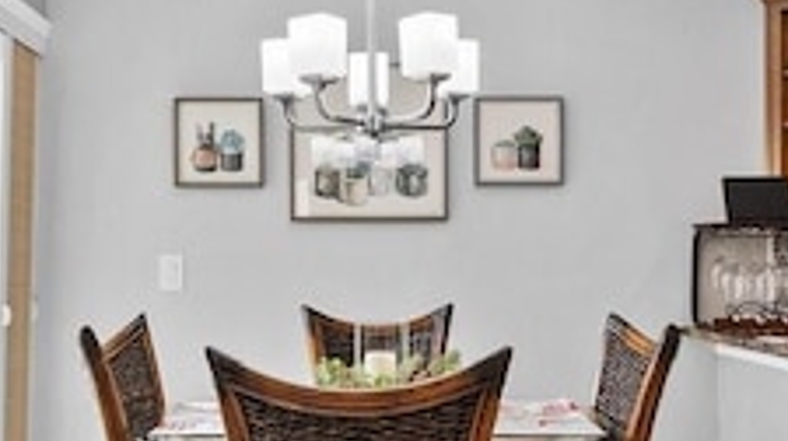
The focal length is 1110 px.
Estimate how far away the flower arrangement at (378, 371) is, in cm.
268.5
